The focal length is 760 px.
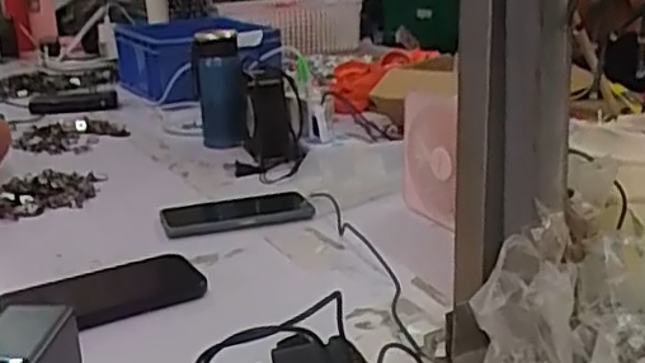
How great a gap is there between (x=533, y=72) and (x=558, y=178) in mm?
70

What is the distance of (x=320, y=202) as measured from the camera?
89.1cm

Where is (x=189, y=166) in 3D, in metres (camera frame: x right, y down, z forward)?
(-0.187, -0.021, 1.077)

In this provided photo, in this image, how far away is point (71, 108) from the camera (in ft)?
5.05

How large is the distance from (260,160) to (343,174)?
19.8 cm

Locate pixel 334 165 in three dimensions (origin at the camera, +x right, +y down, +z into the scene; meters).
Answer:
(0.014, -0.019, 0.918)

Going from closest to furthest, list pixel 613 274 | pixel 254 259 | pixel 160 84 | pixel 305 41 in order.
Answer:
pixel 613 274 < pixel 254 259 < pixel 160 84 < pixel 305 41

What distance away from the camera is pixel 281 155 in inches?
41.92

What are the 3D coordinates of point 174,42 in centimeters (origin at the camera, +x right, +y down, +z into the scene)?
(-27.6, -25.9, 142.8)

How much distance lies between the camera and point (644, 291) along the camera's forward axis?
1.657 feet

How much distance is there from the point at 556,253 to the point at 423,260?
50.0 cm

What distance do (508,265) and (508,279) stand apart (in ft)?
0.04

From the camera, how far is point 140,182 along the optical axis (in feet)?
3.41

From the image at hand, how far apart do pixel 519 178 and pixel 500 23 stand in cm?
10.6

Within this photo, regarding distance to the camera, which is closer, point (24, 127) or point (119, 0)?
point (24, 127)

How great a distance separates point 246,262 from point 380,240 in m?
0.23

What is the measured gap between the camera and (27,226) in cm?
89.3

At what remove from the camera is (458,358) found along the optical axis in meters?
0.54

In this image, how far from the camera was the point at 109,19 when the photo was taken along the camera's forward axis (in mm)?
2486

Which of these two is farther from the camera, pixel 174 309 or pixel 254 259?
pixel 254 259

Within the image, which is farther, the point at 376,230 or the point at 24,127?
the point at 24,127

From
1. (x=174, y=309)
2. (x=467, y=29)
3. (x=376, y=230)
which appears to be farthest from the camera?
(x=376, y=230)

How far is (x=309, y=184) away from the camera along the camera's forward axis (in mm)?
914
